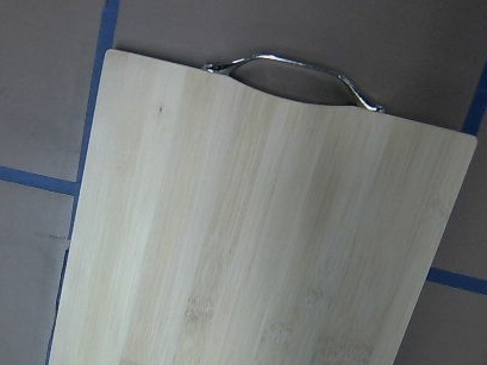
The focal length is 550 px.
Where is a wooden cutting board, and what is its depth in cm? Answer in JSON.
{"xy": [257, 295], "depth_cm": 38.7}
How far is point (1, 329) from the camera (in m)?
0.434
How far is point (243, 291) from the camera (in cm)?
38.7
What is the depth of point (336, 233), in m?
0.369
